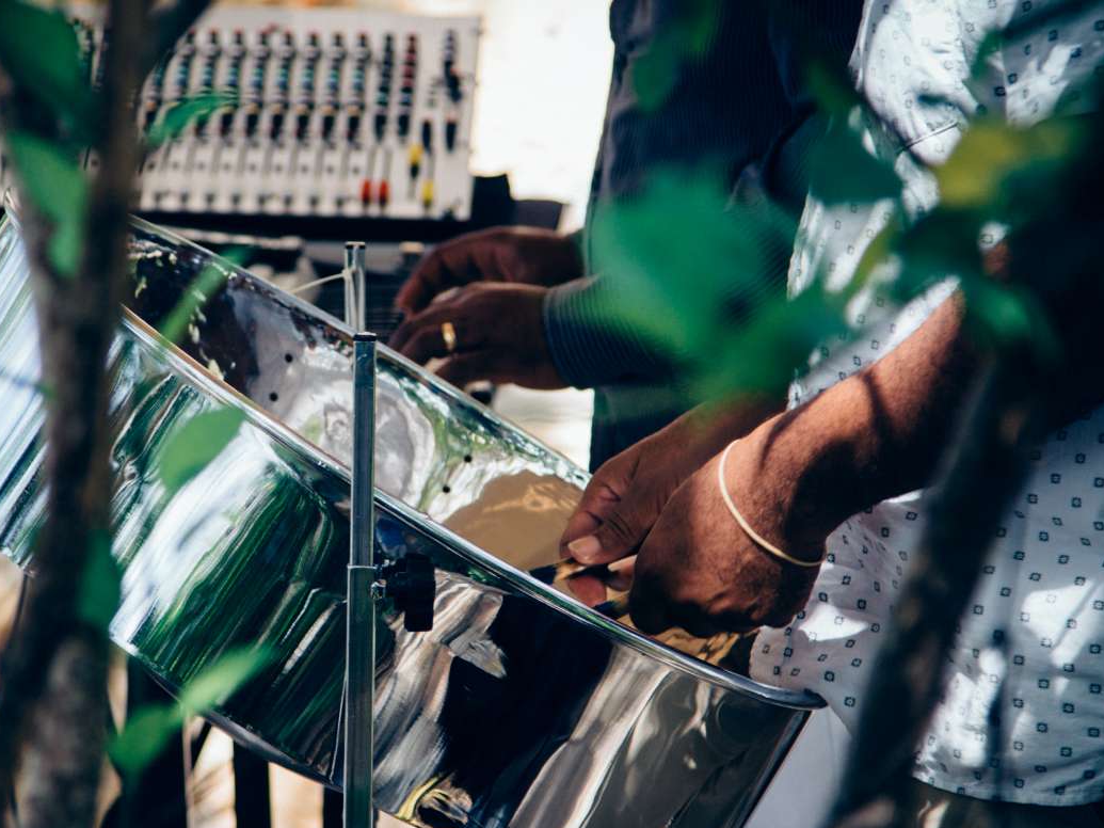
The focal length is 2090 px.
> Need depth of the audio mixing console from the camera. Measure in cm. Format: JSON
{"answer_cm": 179.6}
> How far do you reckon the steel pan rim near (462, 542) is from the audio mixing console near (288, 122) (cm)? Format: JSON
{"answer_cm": 85.7}
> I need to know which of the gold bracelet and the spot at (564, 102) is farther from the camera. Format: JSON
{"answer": "spot at (564, 102)"}
